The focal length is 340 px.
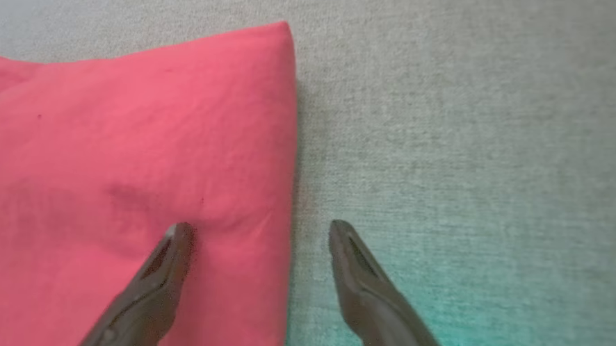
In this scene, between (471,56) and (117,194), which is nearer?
(117,194)

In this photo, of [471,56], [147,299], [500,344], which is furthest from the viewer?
[471,56]

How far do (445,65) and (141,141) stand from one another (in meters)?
0.115

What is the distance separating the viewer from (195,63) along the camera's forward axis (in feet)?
0.404

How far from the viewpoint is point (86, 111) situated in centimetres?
11.7

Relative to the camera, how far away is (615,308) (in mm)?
98

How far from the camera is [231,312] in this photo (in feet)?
0.311

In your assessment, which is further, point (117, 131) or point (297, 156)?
point (297, 156)

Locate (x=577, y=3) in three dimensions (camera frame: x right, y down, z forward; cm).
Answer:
(10.2, -6.5, 14.9)

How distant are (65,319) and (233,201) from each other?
6.7cm

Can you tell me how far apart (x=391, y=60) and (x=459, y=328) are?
0.333 feet

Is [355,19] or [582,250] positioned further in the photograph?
[355,19]

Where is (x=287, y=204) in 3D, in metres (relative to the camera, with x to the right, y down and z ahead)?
(-0.007, 0.010, 0.111)

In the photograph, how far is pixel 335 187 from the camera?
0.124m

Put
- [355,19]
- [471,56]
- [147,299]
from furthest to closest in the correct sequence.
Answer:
[355,19] > [471,56] > [147,299]

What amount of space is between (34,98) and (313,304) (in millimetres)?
134

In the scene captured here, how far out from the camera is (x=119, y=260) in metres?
0.101

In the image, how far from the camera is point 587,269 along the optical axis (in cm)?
10.3

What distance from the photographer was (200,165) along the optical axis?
0.348 feet

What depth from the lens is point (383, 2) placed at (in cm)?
16.6

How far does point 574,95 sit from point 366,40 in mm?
76

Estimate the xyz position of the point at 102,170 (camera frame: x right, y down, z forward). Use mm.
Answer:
(-67, -1, 104)

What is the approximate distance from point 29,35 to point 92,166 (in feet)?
0.677
